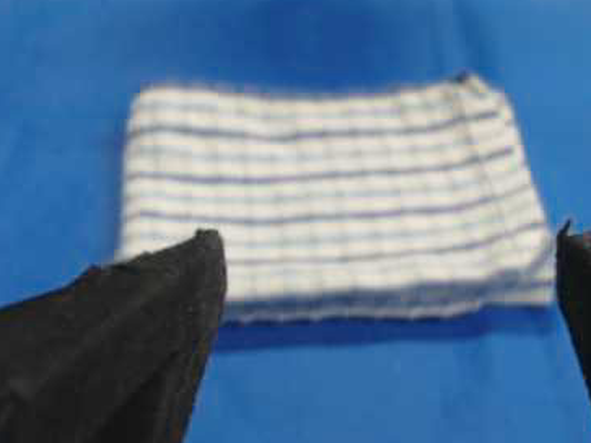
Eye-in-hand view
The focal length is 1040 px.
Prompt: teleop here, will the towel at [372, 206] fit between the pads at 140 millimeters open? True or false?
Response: False

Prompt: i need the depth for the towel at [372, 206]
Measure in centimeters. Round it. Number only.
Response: 46

